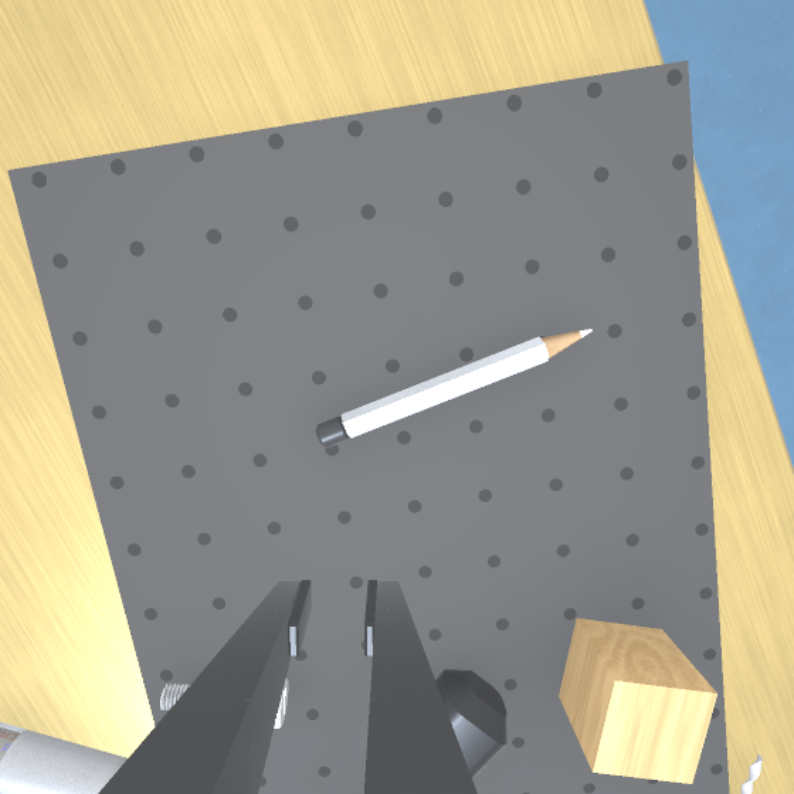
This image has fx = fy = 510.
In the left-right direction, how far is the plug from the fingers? 3.6 centimeters right
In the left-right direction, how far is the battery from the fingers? 10.2 centimeters left
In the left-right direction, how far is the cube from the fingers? 8.1 centimeters right
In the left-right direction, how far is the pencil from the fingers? 2.7 centimeters right
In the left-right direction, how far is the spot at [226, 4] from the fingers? 3.7 centimeters left
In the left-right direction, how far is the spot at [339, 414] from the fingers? 0.6 centimeters left
